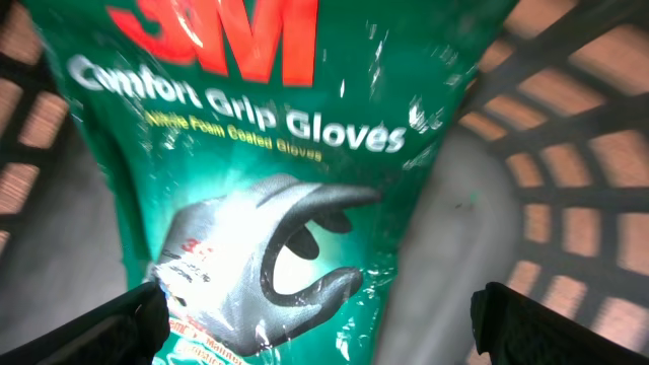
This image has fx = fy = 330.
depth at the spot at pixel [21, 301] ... 17.7 centimeters.
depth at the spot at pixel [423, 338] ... 16.7 centimeters.
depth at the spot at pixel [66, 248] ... 17.5 centimeters.
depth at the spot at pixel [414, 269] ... 16.9 centimeters.
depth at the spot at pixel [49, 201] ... 17.1 centimeters.
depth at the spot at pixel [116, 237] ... 17.5 centimeters.
